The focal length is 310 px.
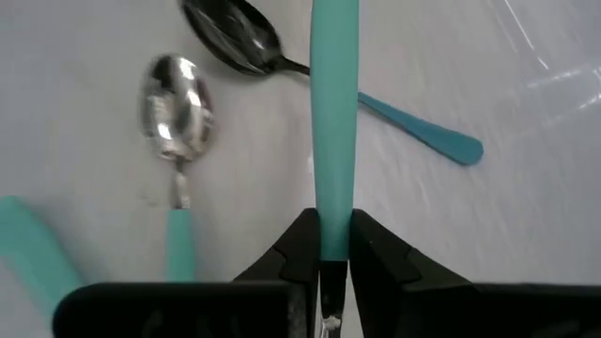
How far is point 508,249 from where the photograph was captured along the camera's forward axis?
189 millimetres

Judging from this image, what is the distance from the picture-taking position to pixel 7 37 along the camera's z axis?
17.6cm

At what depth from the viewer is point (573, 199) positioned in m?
0.203

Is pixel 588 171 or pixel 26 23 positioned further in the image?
pixel 588 171

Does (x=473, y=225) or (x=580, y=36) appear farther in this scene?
(x=580, y=36)

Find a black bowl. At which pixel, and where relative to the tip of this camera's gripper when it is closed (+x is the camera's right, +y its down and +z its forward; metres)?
(281, 57), offset (-0.024, -0.089, 0.078)

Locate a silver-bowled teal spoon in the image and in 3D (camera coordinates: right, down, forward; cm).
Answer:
[177, 122], at (-6.5, -2.5, 15.6)

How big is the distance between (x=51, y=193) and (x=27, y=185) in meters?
0.013

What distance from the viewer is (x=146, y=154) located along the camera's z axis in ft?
0.564

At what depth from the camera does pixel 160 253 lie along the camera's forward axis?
16.2cm

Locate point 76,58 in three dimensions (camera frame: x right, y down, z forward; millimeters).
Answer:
(-134, -67, 178)

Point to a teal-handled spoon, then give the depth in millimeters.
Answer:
(334, 112), 90 millimeters

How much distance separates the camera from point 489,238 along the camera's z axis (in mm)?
189

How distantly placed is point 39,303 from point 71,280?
18 millimetres

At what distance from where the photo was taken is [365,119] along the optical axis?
0.195m

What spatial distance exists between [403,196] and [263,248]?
9.0 cm

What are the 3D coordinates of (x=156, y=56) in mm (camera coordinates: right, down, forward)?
(-90, -71, 185)

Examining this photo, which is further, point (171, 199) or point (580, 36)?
point (580, 36)

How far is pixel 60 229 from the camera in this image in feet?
0.516

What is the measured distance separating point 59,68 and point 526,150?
301mm
